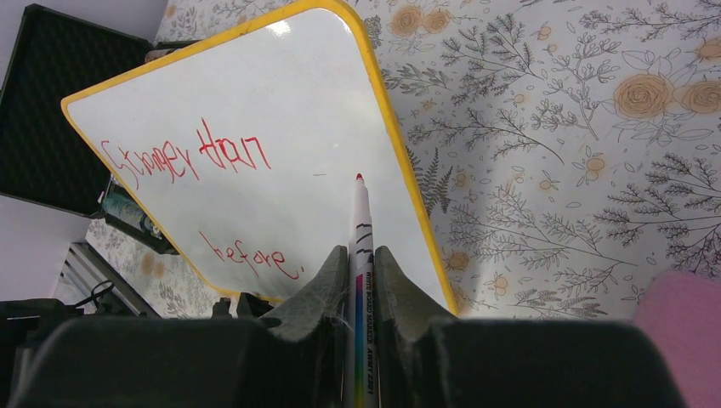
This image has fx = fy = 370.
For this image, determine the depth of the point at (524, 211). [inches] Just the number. 13.3
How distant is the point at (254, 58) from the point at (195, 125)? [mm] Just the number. 97
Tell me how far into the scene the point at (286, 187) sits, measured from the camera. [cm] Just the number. 29.3
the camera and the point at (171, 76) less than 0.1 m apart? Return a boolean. false
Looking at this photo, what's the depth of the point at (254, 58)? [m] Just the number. 0.224
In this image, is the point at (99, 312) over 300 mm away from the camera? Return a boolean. true
